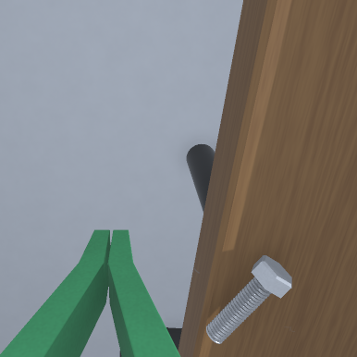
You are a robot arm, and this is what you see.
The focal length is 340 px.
**Checking: how far is the bolt at pixel (250, 298) from my camera right now in mm?**
125

**How far into the scene is the surface at (249, 330), counting from the camera in mm?**
145

**How much is the distance from the surface at (355, 57) to the bolt at pixel (250, 298) in mm?**
85

**I need to know: is the surface at (170, 224) nearer the camera than the surface at (335, 292) is? Write 1 for yes and 0 for no.**
0

**From where this photo was taken, how far away is the surface at (152, 262) in mm?**
1203

**Length of the straight line joining the surface at (335, 292) and the surface at (124, 136) in mm?**
909

**distance camera the surface at (355, 57)
In mm, please.**
103

